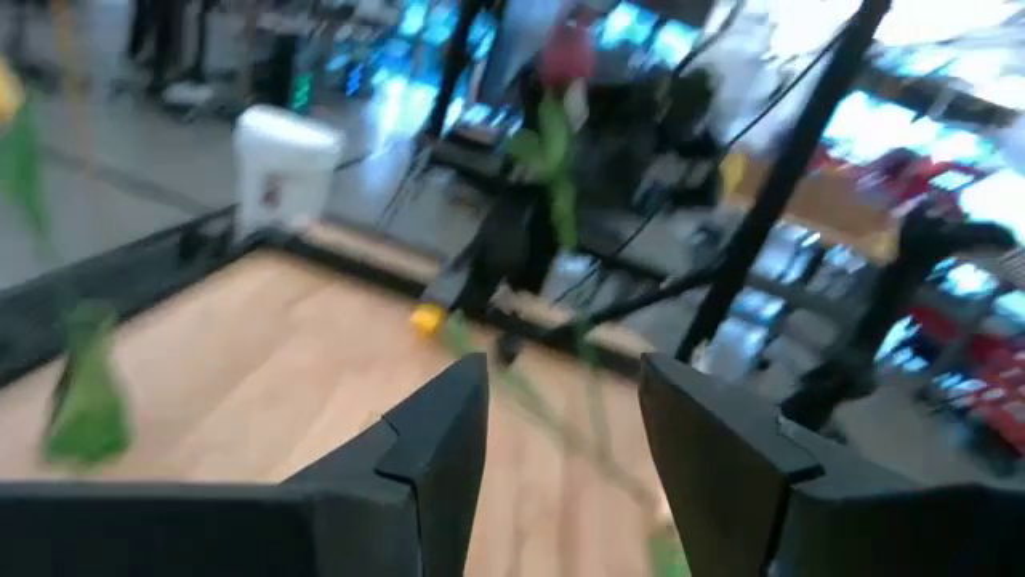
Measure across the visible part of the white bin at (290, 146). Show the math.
True size ≈ 45.7 cm
Edge pixels: (238, 172), (334, 170)
Apparent size = √((334 − 238)² + (172 − 170)²) = 96 px
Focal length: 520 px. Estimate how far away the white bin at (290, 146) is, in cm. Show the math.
Depth = focal length × true size ÷ apparent size = 520 × 45.7 ÷ 96 = 247.5 cm
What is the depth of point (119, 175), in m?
3.005
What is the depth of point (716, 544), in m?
0.075
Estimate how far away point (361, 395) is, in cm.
62.6
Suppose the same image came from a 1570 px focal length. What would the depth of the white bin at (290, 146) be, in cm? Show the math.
Depth = focal length × true size ÷ apparent size = 1570 × 45.7 ÷ 96 = 747.4 cm
